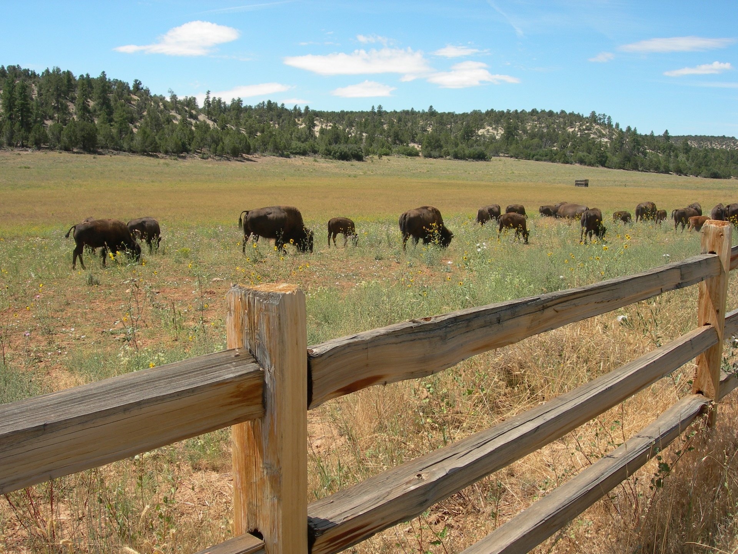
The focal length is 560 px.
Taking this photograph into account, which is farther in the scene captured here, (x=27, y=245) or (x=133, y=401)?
(x=27, y=245)

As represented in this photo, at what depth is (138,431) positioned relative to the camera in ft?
4.27

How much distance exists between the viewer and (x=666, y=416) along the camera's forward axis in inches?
142

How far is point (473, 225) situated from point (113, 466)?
19.2m

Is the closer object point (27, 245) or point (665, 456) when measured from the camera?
point (665, 456)

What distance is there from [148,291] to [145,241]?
7.17 m

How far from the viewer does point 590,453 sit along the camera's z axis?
11.1ft

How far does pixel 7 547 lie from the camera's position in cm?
286

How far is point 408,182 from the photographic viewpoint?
6588cm

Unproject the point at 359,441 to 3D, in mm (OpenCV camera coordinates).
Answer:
(-68, 1143, 3898)

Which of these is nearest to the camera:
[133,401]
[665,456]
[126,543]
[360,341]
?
[133,401]

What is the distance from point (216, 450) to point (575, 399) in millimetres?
2498

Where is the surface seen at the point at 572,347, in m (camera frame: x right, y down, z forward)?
(1.95, 0.67, 5.39)

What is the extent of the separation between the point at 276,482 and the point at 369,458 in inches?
84.2

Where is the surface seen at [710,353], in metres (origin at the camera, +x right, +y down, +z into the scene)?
(2.42, 0.54, 3.98)

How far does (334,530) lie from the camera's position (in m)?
1.65

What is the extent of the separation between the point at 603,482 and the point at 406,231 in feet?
47.3

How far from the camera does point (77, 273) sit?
512 inches

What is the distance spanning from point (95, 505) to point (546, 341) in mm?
4010

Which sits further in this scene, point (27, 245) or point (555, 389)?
point (27, 245)

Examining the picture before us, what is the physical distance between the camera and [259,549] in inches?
59.6

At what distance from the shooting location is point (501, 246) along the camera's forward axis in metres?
14.3

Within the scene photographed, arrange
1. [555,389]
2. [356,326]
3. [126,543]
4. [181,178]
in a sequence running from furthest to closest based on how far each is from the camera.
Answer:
[181,178] > [356,326] > [555,389] > [126,543]
